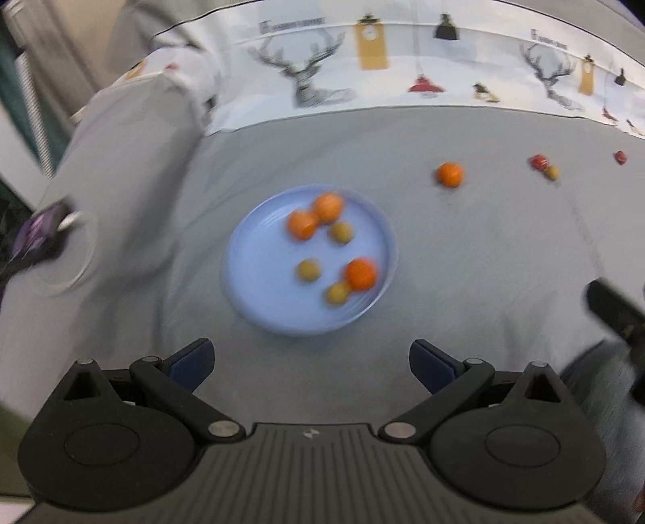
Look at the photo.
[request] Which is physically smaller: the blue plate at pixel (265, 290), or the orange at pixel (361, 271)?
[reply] orange
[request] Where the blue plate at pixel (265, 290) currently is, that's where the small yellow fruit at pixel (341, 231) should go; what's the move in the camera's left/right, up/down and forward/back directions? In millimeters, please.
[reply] left: 90, down: 69, back: 9
